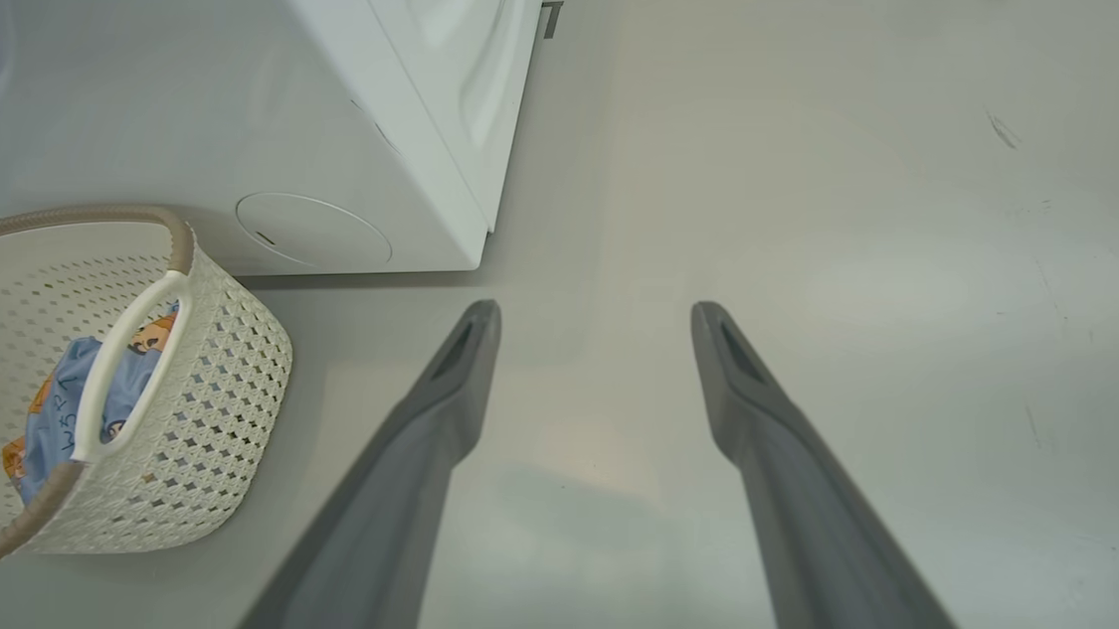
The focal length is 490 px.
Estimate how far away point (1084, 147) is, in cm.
40.2
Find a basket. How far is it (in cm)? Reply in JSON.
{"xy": [61, 274], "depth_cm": 42.1}
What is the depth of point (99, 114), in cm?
27.8
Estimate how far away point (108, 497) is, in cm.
26.8
